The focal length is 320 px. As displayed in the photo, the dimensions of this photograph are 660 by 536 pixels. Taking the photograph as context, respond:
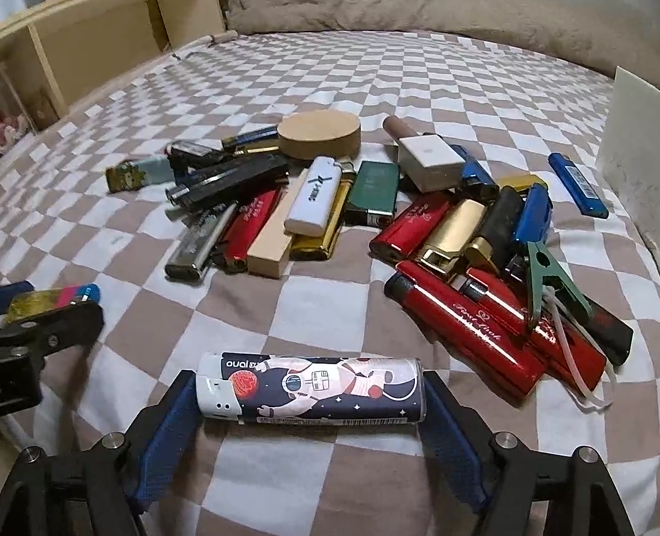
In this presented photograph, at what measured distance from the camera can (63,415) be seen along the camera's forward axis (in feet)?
0.334

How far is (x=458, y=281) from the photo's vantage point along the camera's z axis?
0.479 ft

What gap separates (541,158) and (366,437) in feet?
0.895

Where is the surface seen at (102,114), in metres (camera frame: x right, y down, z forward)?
(-0.413, -0.297, 0.434)

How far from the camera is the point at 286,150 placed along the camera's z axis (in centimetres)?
23.5

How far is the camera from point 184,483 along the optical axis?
89mm

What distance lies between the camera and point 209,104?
387 mm

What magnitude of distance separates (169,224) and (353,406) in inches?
6.51

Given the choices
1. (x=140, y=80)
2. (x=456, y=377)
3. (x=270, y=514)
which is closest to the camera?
(x=270, y=514)

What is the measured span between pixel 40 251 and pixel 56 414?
154 millimetres

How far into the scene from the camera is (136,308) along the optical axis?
0.142 metres

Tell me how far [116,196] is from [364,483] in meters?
0.276

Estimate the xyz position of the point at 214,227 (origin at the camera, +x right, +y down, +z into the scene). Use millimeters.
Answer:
(-66, -24, 176)

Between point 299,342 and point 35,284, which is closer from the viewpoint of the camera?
point 299,342

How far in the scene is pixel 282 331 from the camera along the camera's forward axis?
133 millimetres

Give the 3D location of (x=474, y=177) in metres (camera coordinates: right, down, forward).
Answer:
(0.093, -0.059, 0.186)

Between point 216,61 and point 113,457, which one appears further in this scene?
point 216,61

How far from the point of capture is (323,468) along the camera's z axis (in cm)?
9.4

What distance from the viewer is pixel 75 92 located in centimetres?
59.5

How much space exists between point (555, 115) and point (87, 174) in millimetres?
574

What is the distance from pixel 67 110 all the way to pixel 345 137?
0.628 metres

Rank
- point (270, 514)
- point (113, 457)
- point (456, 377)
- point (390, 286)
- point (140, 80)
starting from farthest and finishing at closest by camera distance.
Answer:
point (140, 80) → point (390, 286) → point (456, 377) → point (270, 514) → point (113, 457)
